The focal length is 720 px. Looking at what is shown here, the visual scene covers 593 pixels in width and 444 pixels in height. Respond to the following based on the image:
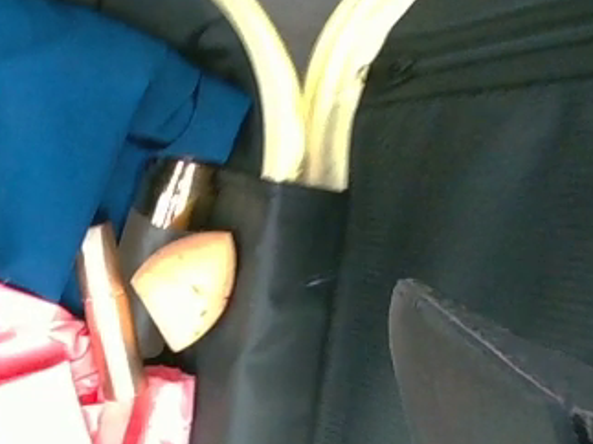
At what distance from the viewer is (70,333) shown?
0.30 meters

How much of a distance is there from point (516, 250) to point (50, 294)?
0.18m

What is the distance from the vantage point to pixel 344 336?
0.31 meters

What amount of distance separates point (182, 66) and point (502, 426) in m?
0.23

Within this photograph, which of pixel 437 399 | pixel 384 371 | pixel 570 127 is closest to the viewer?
pixel 437 399

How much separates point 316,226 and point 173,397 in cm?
10.1

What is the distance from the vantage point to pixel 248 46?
291mm

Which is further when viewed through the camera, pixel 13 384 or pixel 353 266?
pixel 353 266

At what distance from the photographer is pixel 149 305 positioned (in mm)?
300

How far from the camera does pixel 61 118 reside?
259mm

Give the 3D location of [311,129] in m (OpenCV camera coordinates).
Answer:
(0.006, -0.039, 0.304)

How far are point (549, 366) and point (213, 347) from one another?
231 mm

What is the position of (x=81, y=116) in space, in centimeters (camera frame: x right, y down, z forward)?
(-8.0, -3.9, 26.0)

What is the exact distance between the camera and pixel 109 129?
263 mm

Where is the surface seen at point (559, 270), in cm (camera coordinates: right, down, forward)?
(7.9, 1.5, 23.1)

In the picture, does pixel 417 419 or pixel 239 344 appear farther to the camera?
pixel 239 344

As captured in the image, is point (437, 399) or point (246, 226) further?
point (246, 226)

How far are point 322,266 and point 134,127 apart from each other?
0.316 ft

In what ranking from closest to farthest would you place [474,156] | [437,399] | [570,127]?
[437,399] → [570,127] → [474,156]

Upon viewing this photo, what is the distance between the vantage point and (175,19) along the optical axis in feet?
0.98

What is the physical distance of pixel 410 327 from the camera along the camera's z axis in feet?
0.46

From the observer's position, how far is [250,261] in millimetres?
300

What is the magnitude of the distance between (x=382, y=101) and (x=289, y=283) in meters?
0.08
